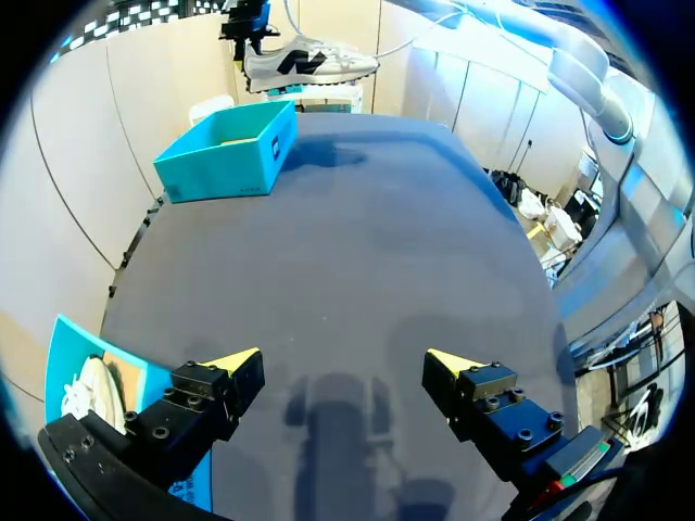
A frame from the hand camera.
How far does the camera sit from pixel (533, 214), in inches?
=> 68.2 inches
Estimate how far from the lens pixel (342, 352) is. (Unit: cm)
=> 29.5 centimeters
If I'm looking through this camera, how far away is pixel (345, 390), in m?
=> 0.264 meters
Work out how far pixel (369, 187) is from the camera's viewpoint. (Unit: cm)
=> 51.3 centimeters
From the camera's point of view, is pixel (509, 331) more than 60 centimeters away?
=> no
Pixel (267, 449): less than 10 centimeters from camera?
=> no
